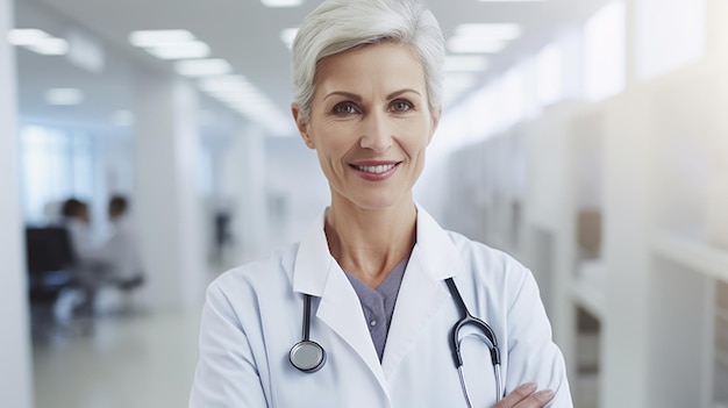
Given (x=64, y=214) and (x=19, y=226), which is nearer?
(x=19, y=226)

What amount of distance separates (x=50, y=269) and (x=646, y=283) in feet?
15.0

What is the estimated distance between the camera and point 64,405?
3.46 meters

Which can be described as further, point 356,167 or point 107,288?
point 107,288

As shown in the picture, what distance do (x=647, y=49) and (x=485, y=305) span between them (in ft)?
5.14

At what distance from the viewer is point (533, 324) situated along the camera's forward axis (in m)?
1.06

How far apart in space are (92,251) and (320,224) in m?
5.15

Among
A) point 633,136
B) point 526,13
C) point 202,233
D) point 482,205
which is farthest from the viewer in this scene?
point 202,233

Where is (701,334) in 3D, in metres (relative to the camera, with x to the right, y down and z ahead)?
(1.12, 0.43, 2.08)

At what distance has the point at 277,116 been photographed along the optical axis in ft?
28.4

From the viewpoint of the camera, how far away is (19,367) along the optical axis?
2377mm

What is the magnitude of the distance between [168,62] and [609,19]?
130 inches

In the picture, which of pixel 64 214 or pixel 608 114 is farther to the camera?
pixel 64 214

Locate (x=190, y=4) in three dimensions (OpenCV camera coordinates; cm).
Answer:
(-84, -97, 303)

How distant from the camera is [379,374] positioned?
0.99 m

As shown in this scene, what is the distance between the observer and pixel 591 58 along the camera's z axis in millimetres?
3586

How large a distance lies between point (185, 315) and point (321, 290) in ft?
15.9

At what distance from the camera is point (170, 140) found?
5.70 metres

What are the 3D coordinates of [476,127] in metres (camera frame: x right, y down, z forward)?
(1.30, -0.89, 7.29)

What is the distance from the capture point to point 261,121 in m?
9.89

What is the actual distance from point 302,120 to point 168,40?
3256mm

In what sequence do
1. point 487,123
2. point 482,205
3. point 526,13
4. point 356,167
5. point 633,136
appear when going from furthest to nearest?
point 487,123 > point 482,205 > point 526,13 > point 633,136 > point 356,167

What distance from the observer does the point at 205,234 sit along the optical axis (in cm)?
950
